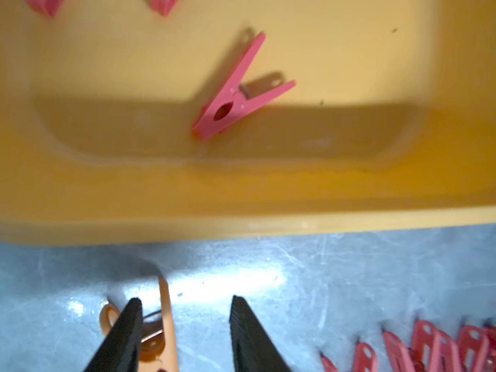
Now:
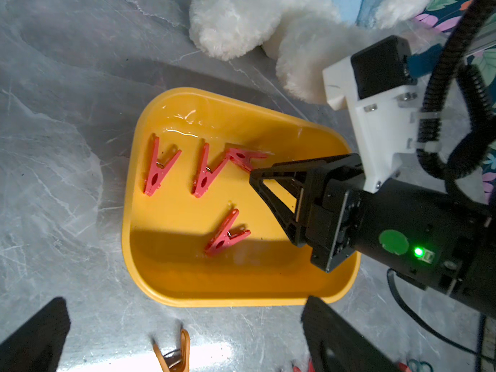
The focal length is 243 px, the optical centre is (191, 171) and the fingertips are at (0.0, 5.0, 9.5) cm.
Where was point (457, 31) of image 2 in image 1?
out of view
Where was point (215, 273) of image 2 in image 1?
[217, 174]
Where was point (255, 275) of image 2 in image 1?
[307, 174]
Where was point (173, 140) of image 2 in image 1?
out of view
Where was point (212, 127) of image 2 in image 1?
out of view
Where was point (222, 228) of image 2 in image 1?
[227, 77]
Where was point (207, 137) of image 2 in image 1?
out of view
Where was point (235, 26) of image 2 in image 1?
out of view
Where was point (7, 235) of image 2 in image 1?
out of view
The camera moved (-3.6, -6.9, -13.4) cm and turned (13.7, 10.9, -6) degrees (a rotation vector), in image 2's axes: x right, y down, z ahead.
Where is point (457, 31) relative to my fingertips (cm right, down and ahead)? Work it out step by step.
In image 1: out of view, so can't triangulate
Depth by eye ≈ 12.0 cm
Right of the camera ≈ 13.2 cm
Down from the camera ≈ -6.5 cm
Offset = (right, down, depth) - fingertips = (13.2, -6.5, 12.0) - (0.0, 5.0, 9.5) = (13.2, -11.5, 2.5) cm
Between the fingers? no
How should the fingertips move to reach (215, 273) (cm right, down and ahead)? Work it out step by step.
In image 1: (217, 174)
Lens distortion: small
Corrected for the turn = (217, 174) rotated by (-13.7, -10.9, 6) degrees = (167, 234)
Shift in x = 167 - 215 = -48 px
Pixels from centre = 167 - 191 = -24 px
Depth = (focal length × move right - pixels from centre × move ahead) / shift = (243 × (-3.6) - (-24) × (-13.4)) / (-48) = (-874.8 - 321.6) / (-48) = -1196.4 / (-48) = 24.9 cm
Right of the camera ≈ 2.5 cm
Down from the camera ≈ 9.8 cm
Offset = (right, down, depth) - fingertips = (2.5, 9.8, 24.9) - (0.0, 5.0, 9.5) = (2.5, 4.8, 15.4) cm
Between the fingers? no
